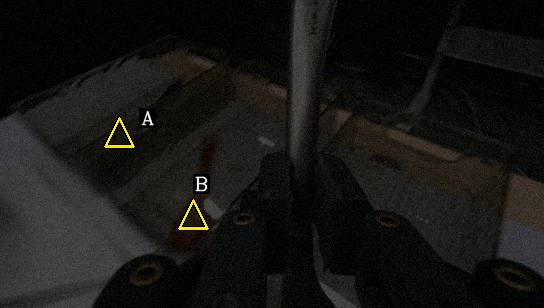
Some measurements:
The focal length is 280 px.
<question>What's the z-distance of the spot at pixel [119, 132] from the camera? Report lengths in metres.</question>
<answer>0.316 m</answer>
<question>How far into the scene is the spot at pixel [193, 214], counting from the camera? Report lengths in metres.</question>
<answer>0.292 m</answer>
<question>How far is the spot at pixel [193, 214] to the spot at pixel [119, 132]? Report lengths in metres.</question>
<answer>0.129 m</answer>
